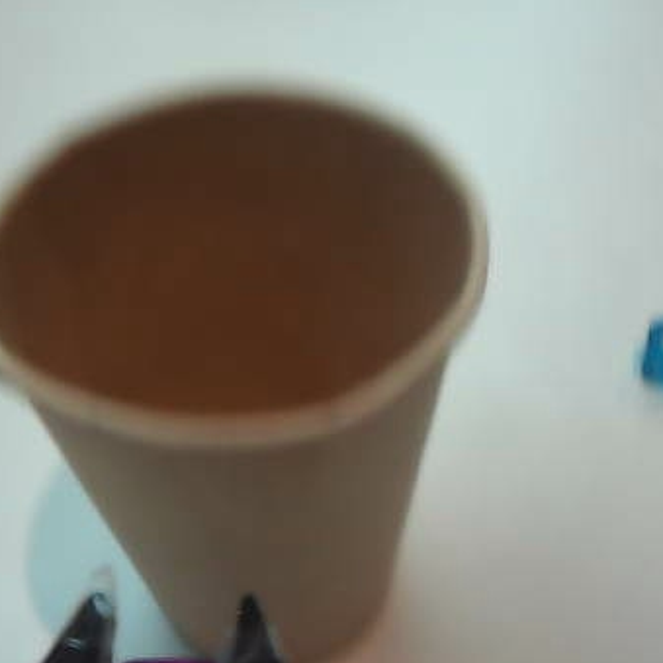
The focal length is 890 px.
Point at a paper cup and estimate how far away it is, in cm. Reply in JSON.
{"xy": [225, 292], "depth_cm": 17.9}
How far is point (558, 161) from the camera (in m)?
0.279
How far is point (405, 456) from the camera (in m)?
0.135
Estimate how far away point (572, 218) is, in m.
0.262
